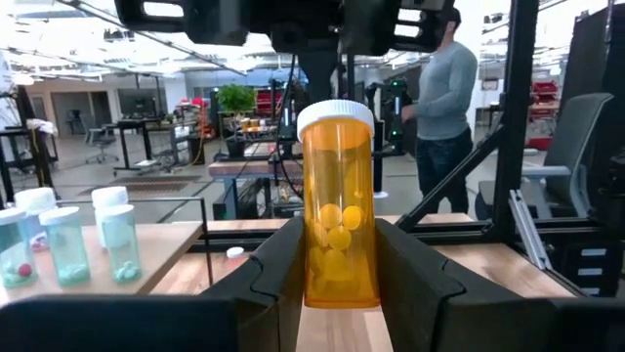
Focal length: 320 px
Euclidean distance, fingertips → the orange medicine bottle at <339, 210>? About 1.6 cm
